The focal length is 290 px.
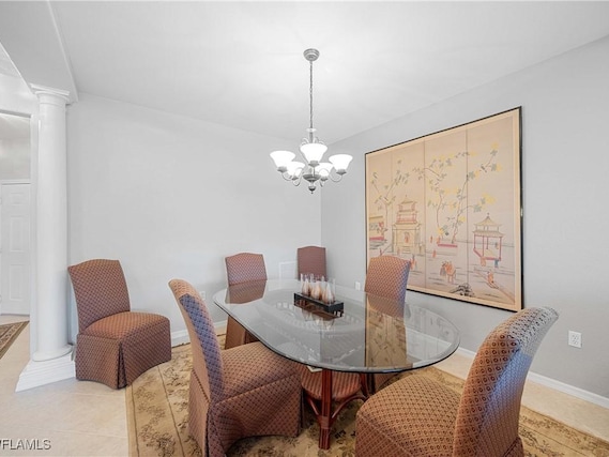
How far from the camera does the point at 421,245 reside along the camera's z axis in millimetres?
3173

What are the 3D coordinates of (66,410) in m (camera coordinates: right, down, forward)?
(-1.68, 1.29, 2.12)

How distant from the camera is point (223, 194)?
149 inches

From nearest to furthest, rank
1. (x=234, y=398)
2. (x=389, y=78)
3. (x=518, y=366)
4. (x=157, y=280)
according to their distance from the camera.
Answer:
1. (x=518, y=366)
2. (x=234, y=398)
3. (x=389, y=78)
4. (x=157, y=280)

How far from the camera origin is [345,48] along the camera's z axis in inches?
82.8

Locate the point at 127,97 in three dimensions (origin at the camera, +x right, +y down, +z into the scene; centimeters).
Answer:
(-180, -135, 303)

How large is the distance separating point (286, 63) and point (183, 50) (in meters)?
0.77

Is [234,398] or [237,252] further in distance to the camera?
[237,252]

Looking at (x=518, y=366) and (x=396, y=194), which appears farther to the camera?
(x=396, y=194)

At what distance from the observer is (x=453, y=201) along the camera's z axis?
2834 mm

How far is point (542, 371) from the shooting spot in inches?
89.1

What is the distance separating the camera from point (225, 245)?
149 inches

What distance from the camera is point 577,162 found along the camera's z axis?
2064 millimetres

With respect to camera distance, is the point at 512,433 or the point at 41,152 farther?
the point at 41,152

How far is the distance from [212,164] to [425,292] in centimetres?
301

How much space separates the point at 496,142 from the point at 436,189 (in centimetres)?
69

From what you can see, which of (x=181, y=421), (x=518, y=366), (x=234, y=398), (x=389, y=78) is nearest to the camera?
(x=518, y=366)

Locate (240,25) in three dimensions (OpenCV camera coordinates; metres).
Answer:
(-0.42, -1.34, 1.90)

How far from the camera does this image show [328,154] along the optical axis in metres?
4.61

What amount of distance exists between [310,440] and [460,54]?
291cm

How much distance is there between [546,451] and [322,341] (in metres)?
1.44

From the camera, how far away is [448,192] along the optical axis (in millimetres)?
2872

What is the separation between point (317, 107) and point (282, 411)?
113 inches
